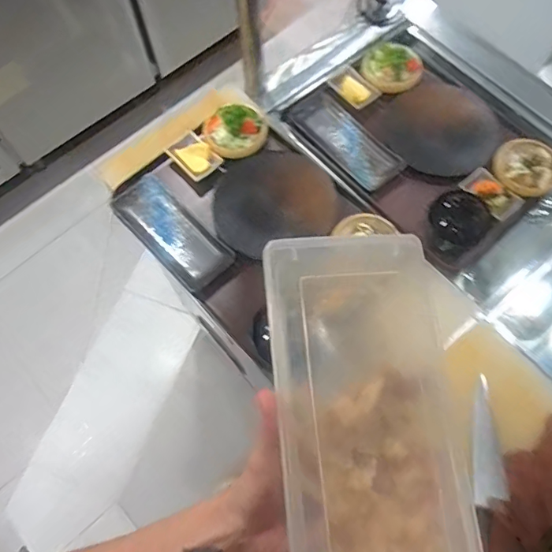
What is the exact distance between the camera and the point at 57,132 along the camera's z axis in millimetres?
1631

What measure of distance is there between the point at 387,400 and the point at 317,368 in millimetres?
63

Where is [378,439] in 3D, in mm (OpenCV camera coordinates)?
(75, 119, 349)

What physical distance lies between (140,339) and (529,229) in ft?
3.864

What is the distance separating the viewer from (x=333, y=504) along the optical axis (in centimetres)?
32.7

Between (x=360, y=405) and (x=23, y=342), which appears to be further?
(x=23, y=342)

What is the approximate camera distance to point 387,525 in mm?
331

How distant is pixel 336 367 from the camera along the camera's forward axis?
0.386 metres

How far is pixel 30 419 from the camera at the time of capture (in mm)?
1649

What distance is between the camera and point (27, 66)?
146.4 centimetres

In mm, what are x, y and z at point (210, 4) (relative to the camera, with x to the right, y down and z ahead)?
(-224, -923, 1631)

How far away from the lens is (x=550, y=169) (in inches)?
30.58

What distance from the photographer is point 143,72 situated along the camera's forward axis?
1.707 m

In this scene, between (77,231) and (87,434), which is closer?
(87,434)

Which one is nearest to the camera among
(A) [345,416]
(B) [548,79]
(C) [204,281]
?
(A) [345,416]

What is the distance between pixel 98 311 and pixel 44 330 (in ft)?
0.633

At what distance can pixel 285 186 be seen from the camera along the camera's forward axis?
0.792 m

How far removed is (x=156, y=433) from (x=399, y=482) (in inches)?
51.49

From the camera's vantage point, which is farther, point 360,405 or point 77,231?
point 77,231

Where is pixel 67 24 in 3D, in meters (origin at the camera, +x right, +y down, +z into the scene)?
(-0.632, -0.761, 1.455)

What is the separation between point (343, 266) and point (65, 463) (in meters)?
1.412

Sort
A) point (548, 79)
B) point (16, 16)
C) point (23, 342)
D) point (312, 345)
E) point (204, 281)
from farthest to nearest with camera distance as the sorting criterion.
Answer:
point (548, 79)
point (23, 342)
point (16, 16)
point (204, 281)
point (312, 345)

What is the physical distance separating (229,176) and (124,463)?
110.2 cm
